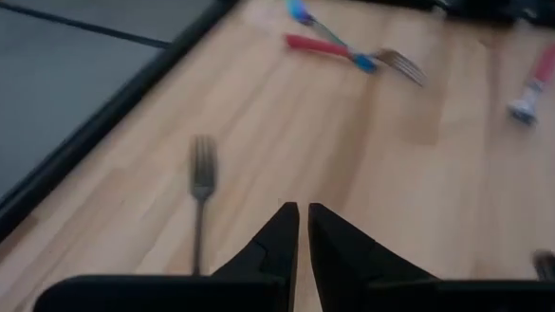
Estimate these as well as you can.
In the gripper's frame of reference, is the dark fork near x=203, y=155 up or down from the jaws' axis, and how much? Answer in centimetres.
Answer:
down 4.3 cm
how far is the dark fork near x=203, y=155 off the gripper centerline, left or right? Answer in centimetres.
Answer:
left 9.1 cm
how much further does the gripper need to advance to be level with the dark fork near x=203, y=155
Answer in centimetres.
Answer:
roughly 21.1 cm
